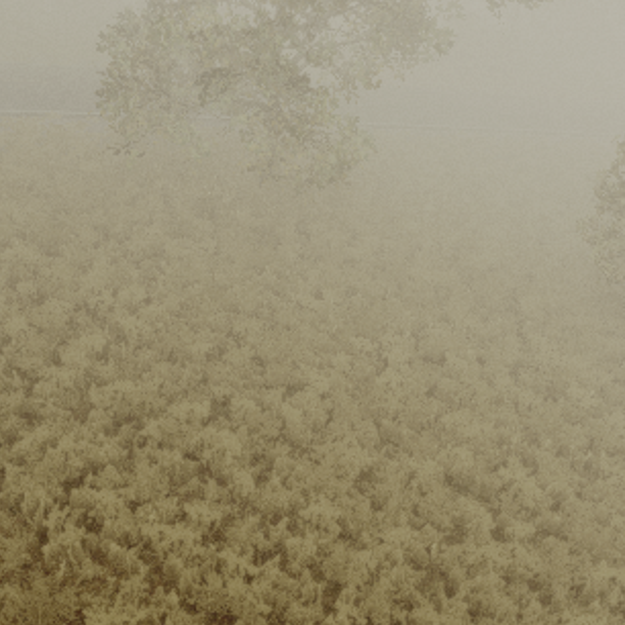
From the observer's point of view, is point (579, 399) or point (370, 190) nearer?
point (579, 399)

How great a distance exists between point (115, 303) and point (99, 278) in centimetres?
58

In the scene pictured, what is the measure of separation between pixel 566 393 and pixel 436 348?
8.05 ft

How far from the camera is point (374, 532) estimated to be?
8742mm

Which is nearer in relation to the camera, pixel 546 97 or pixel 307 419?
pixel 307 419

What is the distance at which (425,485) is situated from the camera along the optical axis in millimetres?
10094

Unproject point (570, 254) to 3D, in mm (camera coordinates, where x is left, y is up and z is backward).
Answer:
(-6803, 1605, -18122)

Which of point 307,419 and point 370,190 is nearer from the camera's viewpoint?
point 307,419

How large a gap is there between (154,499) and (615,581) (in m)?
5.98

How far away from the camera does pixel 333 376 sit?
11493mm

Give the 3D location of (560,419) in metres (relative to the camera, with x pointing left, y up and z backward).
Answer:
(-4.29, -1.85, -12.07)

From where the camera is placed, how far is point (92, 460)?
29.6ft

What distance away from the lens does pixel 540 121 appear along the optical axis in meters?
32.5

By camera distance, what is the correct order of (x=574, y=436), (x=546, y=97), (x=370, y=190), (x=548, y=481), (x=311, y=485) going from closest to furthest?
1. (x=311, y=485)
2. (x=548, y=481)
3. (x=574, y=436)
4. (x=370, y=190)
5. (x=546, y=97)

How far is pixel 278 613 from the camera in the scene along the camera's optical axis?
7.94 meters

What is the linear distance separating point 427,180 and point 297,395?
1232 centimetres

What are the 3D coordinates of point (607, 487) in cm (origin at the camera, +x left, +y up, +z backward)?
(-438, -259, -1047)

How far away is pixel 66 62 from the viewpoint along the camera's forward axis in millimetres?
28110

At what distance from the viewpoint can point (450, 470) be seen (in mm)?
10524

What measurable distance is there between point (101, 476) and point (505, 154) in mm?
22309

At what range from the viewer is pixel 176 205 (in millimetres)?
16060

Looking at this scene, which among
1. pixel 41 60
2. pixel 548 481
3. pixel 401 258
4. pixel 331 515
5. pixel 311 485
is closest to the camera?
pixel 331 515

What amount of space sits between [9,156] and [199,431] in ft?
41.7
